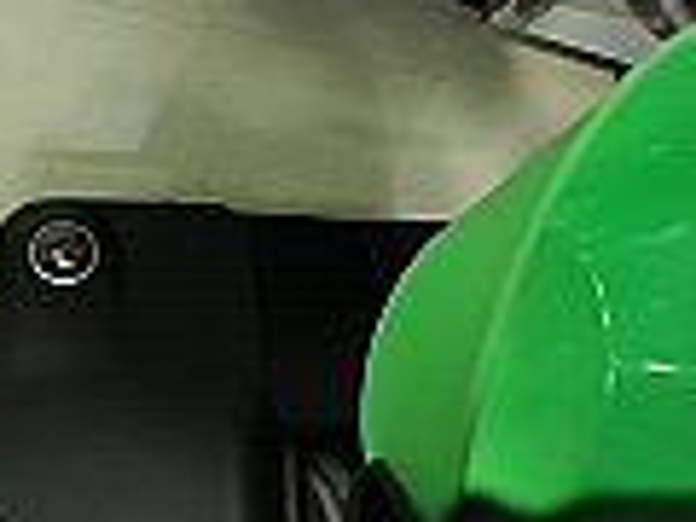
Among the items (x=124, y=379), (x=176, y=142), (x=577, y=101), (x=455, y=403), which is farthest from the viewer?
(x=577, y=101)

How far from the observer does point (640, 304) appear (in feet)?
0.62

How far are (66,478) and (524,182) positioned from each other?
40.9 cm

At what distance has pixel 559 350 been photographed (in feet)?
0.61

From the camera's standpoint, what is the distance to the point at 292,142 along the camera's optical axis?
3.012ft

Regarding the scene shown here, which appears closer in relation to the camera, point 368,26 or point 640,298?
point 640,298

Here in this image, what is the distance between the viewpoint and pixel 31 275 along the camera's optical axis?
413mm

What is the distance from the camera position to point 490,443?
0.18 meters

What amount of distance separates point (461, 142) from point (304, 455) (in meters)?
0.86

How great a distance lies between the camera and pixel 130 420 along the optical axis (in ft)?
1.38

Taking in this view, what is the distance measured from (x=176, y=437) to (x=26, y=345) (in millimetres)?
143

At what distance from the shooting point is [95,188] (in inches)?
28.56

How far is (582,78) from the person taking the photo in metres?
1.42

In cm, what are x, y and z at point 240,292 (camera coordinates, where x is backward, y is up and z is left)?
(-49.5, -3.0, 10.3)

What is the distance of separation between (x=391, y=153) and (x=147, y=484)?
0.77 metres

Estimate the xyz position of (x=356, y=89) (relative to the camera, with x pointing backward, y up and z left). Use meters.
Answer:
(-1.012, 0.328, -0.015)

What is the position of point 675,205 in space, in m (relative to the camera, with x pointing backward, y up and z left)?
(-0.177, 0.018, -0.103)

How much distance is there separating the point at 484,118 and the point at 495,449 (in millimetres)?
1108

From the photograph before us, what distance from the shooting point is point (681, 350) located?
7.31 inches

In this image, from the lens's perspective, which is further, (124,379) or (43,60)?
(43,60)

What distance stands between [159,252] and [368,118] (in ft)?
2.10

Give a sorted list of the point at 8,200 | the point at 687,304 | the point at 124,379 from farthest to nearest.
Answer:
the point at 8,200
the point at 124,379
the point at 687,304

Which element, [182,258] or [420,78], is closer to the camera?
[182,258]
